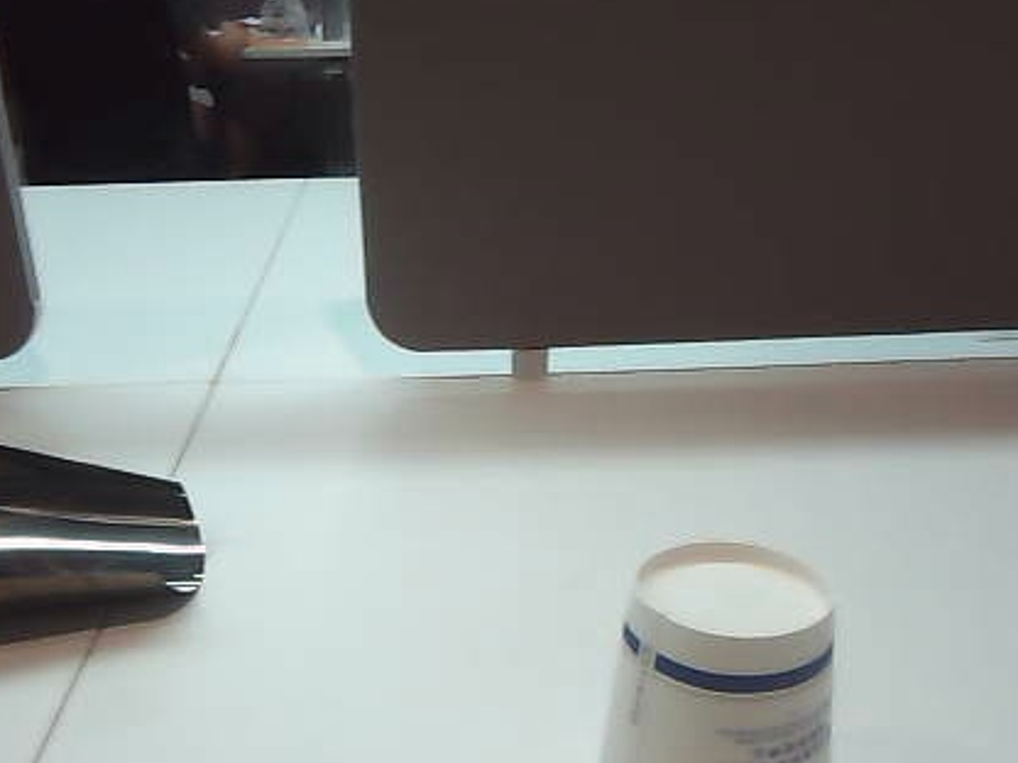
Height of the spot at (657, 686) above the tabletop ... 67 mm
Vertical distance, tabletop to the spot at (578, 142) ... 142 mm
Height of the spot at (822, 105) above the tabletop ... 157 mm
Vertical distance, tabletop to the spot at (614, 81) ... 173 mm
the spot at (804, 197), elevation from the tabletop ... 108 mm
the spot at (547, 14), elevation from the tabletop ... 207 mm
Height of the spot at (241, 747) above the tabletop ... 0 mm
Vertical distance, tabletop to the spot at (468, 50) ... 190 mm
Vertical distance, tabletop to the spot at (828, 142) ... 137 mm
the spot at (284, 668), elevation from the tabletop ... 0 mm
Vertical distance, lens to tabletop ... 234 mm
